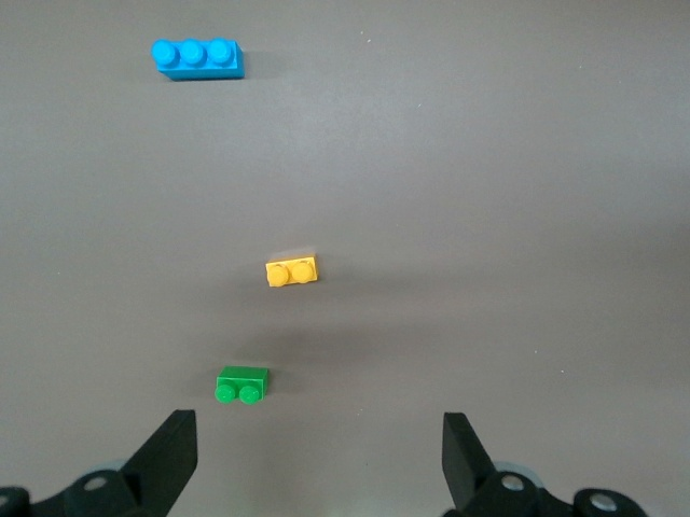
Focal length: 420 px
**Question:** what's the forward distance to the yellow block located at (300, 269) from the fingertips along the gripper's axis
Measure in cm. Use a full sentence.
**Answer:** Along the gripper's pointing direction, the yellow block located at (300, 269) lies ahead of the fingertips by 36.8 cm.

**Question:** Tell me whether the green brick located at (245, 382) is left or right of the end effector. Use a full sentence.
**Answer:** With respect to the fingers, the green brick located at (245, 382) is located on the left.

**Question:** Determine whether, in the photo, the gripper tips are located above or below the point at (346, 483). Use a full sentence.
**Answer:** The gripper tips appear above the point at (346, 483) in the photo.

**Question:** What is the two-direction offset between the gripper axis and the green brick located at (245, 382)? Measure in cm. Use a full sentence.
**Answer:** The alignment correction needed for the green brick located at (245, 382) in the tool frame is 12.9 cm to the left and 13.3 cm down.

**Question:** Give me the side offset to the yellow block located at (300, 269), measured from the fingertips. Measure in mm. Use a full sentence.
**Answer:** With respect to the gripper tips, the lateral displacement of the yellow block located at (300, 269) is 51 mm to the left.

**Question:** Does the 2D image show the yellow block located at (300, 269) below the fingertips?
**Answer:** No.

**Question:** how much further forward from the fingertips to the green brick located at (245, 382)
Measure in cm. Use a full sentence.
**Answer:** The green brick located at (245, 382) lies ahead of the gripper tips, along the gripper axis, by 38.6 cm.

